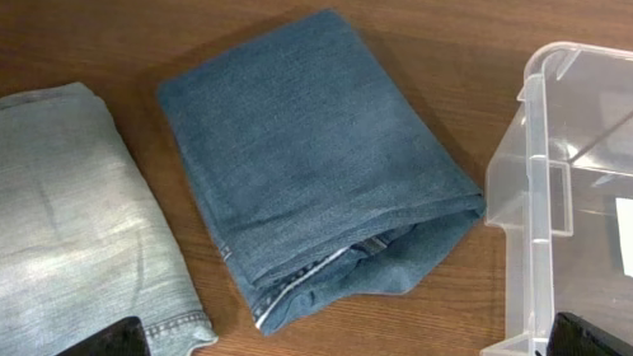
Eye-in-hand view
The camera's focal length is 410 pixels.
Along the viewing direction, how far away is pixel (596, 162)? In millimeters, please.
Looks like 356 mm.

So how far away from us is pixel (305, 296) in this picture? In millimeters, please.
316 mm.

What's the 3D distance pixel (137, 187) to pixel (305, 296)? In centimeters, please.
I'd say 16.4 cm.

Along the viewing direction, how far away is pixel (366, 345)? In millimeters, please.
It's 320 mm away.

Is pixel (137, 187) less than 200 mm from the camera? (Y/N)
N.

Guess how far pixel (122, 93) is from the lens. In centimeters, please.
The depth is 42.7 cm.

